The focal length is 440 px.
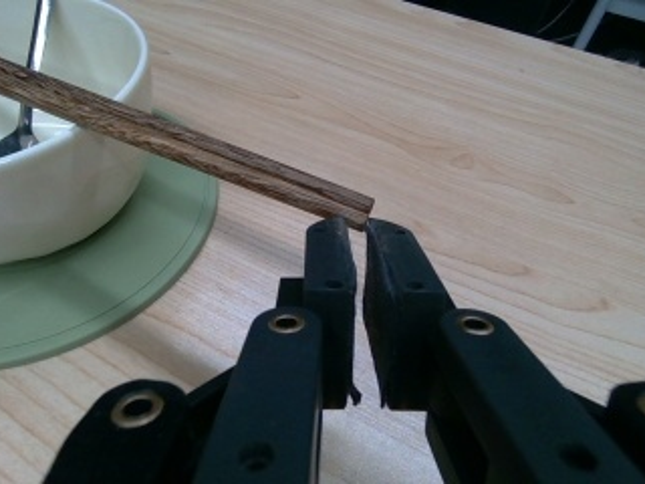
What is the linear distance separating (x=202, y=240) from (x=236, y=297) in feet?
0.10

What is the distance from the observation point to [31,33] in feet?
0.62

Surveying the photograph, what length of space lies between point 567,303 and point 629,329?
0.03 metres

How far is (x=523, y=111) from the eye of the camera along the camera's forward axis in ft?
0.89

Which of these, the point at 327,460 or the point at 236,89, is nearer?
the point at 327,460

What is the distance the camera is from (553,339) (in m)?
0.17

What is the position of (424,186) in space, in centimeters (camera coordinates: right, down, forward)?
(5.1, -2.8, 22.2)

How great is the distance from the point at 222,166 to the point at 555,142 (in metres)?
0.22

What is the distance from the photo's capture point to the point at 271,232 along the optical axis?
19.6 cm

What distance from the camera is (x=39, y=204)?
132 mm

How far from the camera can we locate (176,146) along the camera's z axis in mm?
106

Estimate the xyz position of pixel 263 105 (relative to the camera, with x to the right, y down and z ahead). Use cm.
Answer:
(-3.5, -8.0, 25.7)

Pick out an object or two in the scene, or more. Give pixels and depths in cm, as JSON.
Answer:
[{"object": "chopsticks", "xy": [198, 142], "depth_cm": 10.7}]

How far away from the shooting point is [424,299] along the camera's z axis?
75 millimetres

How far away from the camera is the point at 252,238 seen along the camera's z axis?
193 mm

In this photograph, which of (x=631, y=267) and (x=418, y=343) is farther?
(x=631, y=267)

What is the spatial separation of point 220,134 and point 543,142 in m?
0.18

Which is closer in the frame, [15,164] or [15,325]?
[15,164]
